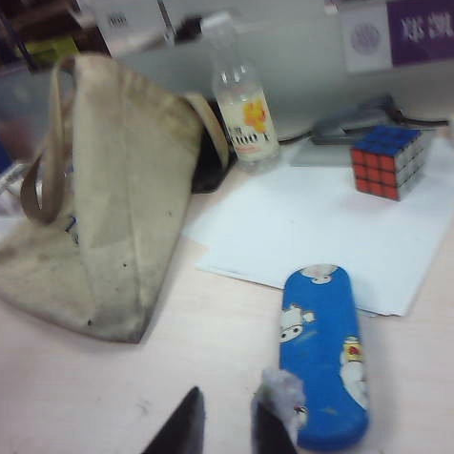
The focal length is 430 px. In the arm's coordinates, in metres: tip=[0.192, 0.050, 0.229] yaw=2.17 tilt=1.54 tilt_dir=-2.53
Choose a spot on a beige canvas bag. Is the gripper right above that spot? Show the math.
Beige canvas bag: at (112, 207)
Spot straight below the gripper: below the image
Gap right in the image ~ -0.208 m
Gap up in the image ~ 0.346 m
Image right, in the arm's axes = (cos(yaw), sin(yaw)) = (cos(2.17), sin(2.17)) = (-0.564, 0.826)
Image up, in the arm's axes = (-sin(yaw), cos(yaw)) = (-0.826, -0.564)
Move = gap right * image right + gap up * image up = -0.208 * (-0.564, 0.826) + 0.346 * (-0.826, -0.564) = (-0.168, -0.367) m
Goal = tip + move = (0.192, 0.050) + (-0.168, -0.367) = (0.024, -0.317) m
Length of the move = sqrt((-0.168)**2 + (-0.367)**2) = 0.404 m
Lined up (within 0.02 m)? 0.404 >= 0.02, so no
